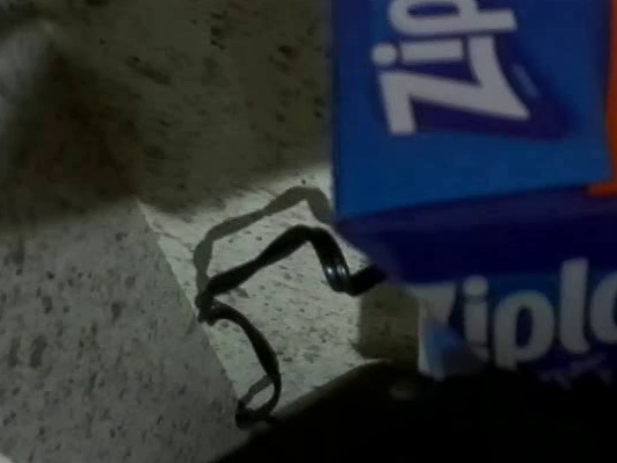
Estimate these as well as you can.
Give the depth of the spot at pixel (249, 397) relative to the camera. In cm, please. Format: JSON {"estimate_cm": 48.2}
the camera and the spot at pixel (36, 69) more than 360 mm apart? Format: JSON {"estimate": false}
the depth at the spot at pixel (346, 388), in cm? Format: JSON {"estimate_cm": 12.0}
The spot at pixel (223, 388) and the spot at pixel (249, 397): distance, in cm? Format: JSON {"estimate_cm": 2.5}
